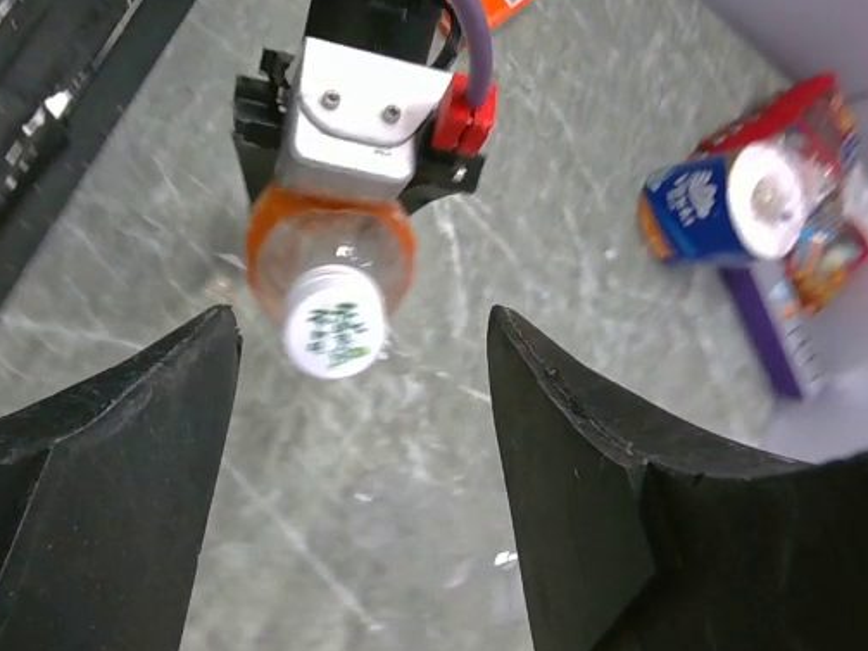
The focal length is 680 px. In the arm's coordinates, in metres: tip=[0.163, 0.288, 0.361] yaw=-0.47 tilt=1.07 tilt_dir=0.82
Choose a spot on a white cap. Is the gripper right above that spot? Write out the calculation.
White cap: at (333, 330)
Where the gripper would land: (290, 325)
Offset right in the image ≈ 0.013 m
Offset up in the image ≈ -0.001 m
Image right, in the arm's axes = (cos(yaw), sin(yaw)) = (cos(-0.47), sin(-0.47)) = (0.892, -0.453)
Image up, in the arm's axes = (-sin(yaw), cos(yaw)) = (0.453, 0.892)
Move = offset right × image right + offset up × image up = 0.013 × (0.892, -0.453) + (-0.001) × (0.453, 0.892) = (0.011, -0.007) m
New position = tip + move = (0.163, 0.288) + (0.011, -0.007) = (0.174, 0.281) m
Length of the move = √(0.011² + (-0.007)²) = 0.013 m
Lined up (within 0.02 m)? 0.013 < 0.02, so yes
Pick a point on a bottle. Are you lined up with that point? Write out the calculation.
Bottle: at (330, 261)
Where the gripper would land: (290, 325)
Offset right in the image ≈ 0.019 m
Offset up in the image ≈ 0.021 m
Image right, in the arm's axes = (cos(yaw), sin(yaw)) = (cos(-0.47), sin(-0.47)) = (0.892, -0.453)
Image up, in the arm's axes = (-sin(yaw), cos(yaw)) = (0.453, 0.892)
Move = offset right × image right + offset up × image up = 0.019 × (0.892, -0.453) + 0.021 × (0.453, 0.892) = (0.026, 0.010) m
New position = tip + move = (0.163, 0.288) + (0.026, 0.010) = (0.189, 0.298) m
Length of the move = √(0.026² + 0.010²) = 0.028 m
Lined up (within 0.02 m)? 0.028 ≥ 0.02, so no
